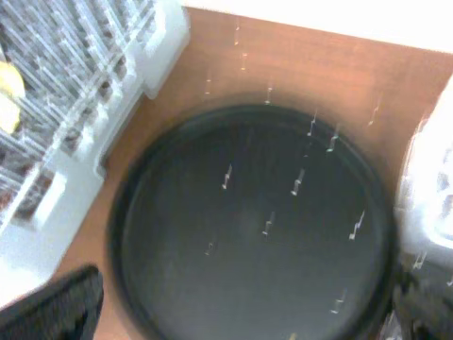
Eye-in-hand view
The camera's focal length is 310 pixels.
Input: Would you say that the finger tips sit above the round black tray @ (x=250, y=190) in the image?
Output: no
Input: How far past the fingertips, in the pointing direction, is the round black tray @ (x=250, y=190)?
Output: ~291 mm
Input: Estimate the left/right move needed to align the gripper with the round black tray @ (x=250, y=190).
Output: right 3 mm
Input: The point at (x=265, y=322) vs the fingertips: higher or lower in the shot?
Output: lower
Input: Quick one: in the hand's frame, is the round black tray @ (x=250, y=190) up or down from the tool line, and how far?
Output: down 126 mm
